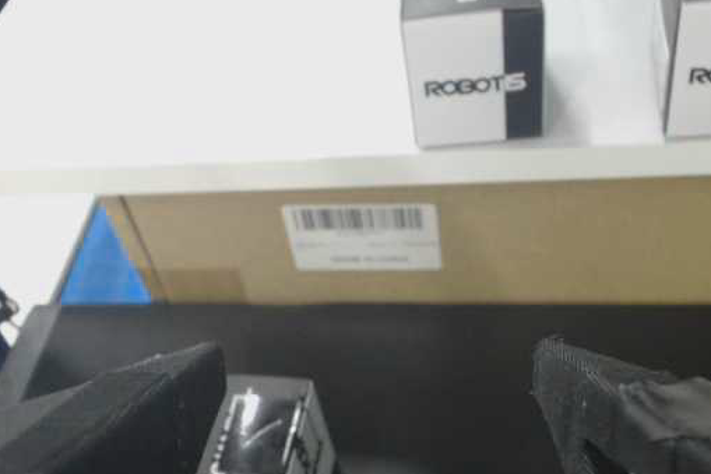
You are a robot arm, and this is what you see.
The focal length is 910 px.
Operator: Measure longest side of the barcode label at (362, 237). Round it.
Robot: 7 cm.
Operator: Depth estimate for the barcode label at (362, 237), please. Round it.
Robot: 41 cm.
